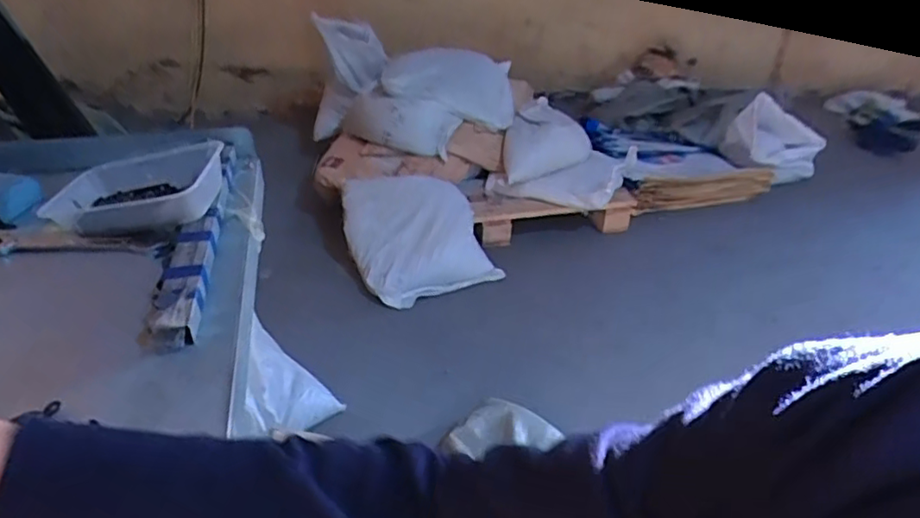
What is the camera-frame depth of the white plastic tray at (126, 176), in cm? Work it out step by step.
Edge pixels: (37, 216), (222, 177)
True span parallel to the image plane: about 19.0 cm
Span in pixels = sqrt((222 - 37)^2 + (216 - 177)^2) = 189 px
Focal length: about 610 px
Depth = focal length * true span / span in pixels = 610 * 19.0 / 189 = 61.3 cm
